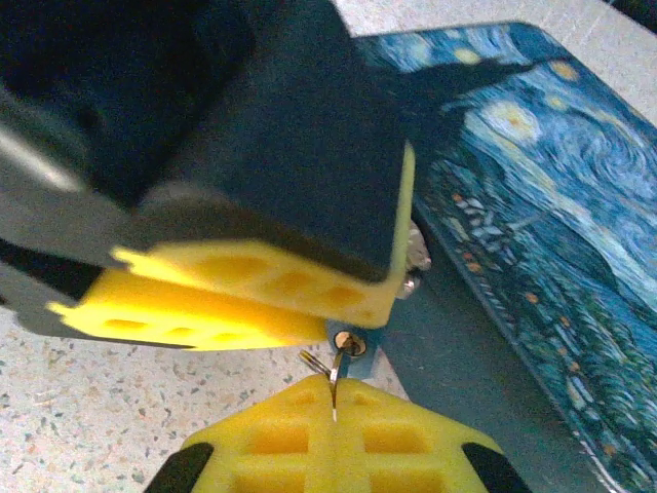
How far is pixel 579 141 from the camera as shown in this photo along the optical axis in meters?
0.150

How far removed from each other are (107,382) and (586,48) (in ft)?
1.476

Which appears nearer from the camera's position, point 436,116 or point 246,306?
point 246,306

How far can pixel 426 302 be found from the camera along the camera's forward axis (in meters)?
0.123

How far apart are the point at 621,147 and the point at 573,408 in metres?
0.112

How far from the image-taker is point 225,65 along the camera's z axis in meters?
0.054

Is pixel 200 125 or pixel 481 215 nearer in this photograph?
pixel 200 125

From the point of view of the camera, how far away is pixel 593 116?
0.160m

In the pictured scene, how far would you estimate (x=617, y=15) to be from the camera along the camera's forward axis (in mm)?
418

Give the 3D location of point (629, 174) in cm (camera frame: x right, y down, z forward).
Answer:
(10.9, -2.8, 14.5)

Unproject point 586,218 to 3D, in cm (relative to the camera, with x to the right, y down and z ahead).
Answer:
(8.3, -1.0, 12.8)

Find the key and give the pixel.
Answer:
(337, 367)

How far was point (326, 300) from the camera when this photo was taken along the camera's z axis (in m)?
0.074

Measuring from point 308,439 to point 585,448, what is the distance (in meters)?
0.066

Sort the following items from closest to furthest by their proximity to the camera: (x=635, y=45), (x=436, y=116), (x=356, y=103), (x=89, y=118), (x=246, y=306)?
(x=89, y=118) → (x=356, y=103) → (x=246, y=306) → (x=436, y=116) → (x=635, y=45)

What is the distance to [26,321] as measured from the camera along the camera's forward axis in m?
0.077

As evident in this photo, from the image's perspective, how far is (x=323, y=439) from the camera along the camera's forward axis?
0.065 m

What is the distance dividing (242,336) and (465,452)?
5.3 cm
